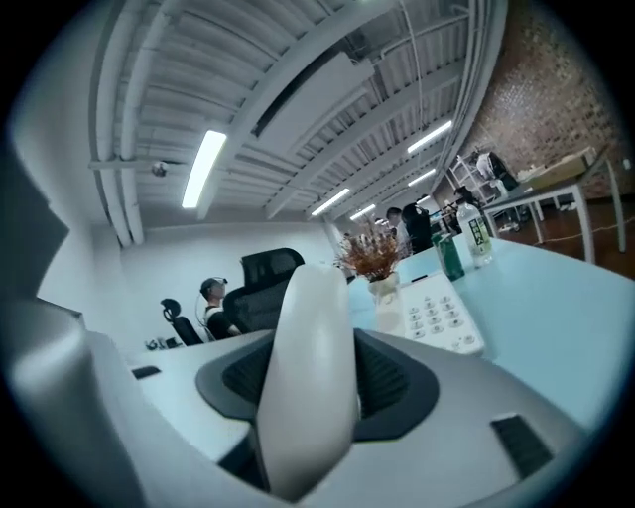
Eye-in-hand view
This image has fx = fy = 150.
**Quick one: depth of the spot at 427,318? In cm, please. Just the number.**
18.9

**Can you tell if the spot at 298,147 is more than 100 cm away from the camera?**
yes

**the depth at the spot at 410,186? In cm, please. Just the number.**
448.1

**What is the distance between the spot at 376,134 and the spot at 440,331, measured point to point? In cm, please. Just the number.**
371.2

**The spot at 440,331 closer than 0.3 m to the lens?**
yes

